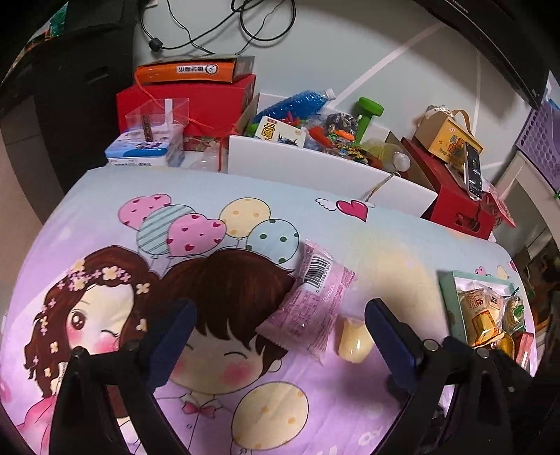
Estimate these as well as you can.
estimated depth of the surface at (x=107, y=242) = 7.3 inches
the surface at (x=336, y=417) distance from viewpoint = 5.3 inches
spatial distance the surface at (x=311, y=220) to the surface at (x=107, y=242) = 9.8 inches
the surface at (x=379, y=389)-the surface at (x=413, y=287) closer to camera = the surface at (x=379, y=389)
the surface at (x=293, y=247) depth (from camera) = 9.4 inches
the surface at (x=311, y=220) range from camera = 10.6 inches
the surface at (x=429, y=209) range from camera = 16.1 inches
